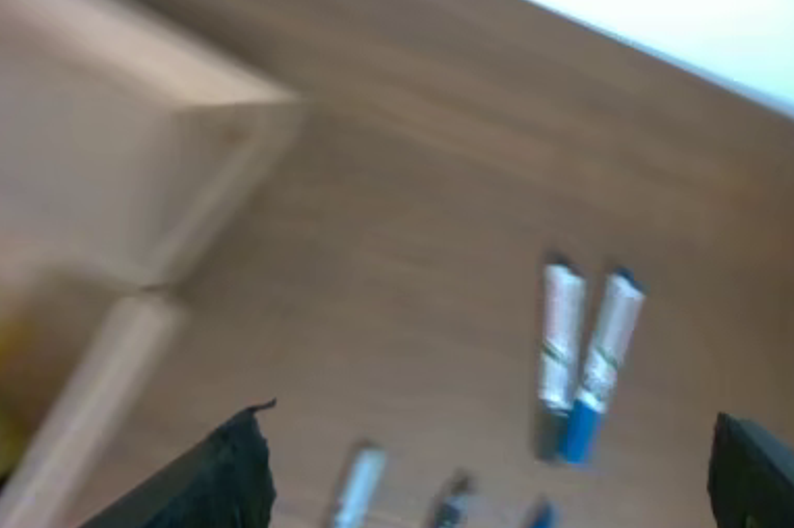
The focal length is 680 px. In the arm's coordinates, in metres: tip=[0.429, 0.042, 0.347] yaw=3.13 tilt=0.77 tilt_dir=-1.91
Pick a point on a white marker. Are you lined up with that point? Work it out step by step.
White marker: pixel (364, 474)
Spot straight below the gripper: (324, 416)
Gap right in the picture ≈ 0.027 m
Gap up in the picture ≈ -0.035 m
Picture right, in the arm's axes = (cos(yaw), sin(yaw)) = (cos(3.13), sin(3.13)) = (-1.000, 0.012)
Picture up, in the arm's axes = (-sin(yaw), cos(yaw)) = (-0.012, -1.000)
Move = gap right * picture right + gap up * picture up = 0.027 * (-1.000, 0.012) + (-0.035) * (-0.012, -1.000) = (-0.027, 0.035) m
Goal = tip + move = (0.429, 0.042) + (-0.027, 0.035) = (0.402, 0.077) m
Distance to move = sqrt((-0.027)^2 + 0.035^2) = 0.044 m
Lined up (within 0.02 m)? 0.044 >= 0.02, so no
